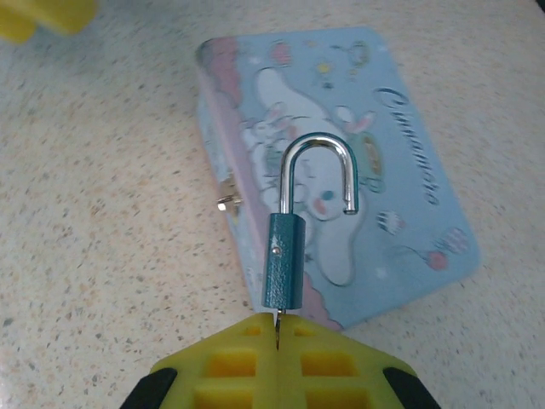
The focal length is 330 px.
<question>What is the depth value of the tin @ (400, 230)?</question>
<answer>18.7 centimeters</answer>
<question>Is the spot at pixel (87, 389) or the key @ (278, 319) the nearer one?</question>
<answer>The key @ (278, 319)</answer>
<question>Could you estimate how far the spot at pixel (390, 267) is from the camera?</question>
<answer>17.9 centimeters</answer>
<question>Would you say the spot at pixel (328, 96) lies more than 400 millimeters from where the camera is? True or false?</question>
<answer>False</answer>
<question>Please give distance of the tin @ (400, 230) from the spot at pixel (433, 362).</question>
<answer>13.3 centimeters</answer>
